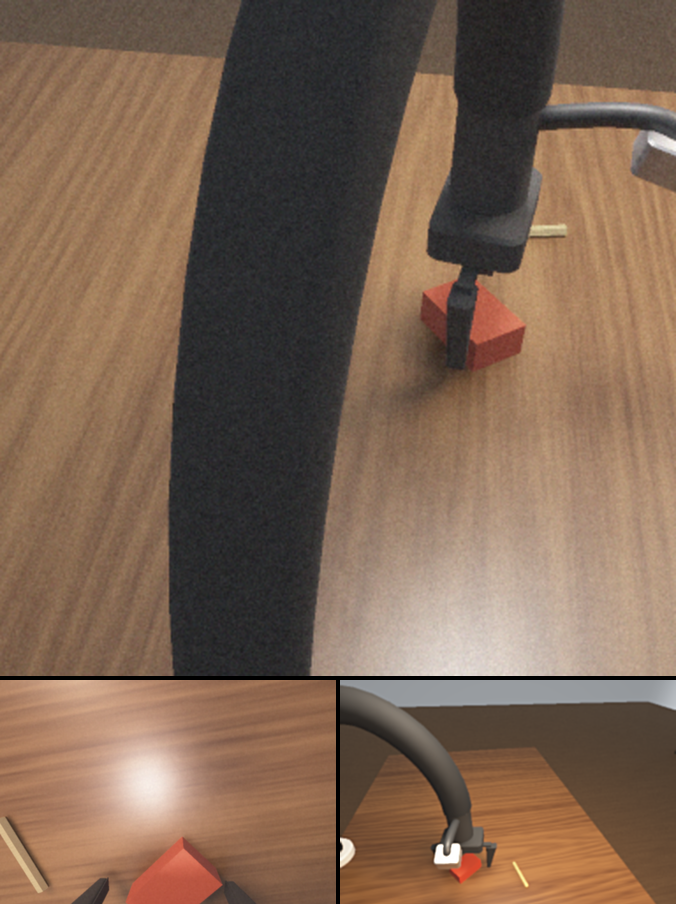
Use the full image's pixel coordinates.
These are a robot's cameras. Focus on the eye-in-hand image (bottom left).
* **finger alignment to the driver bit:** left: 0.117 m, up: 0.022 m
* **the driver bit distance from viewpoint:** 0.154 m
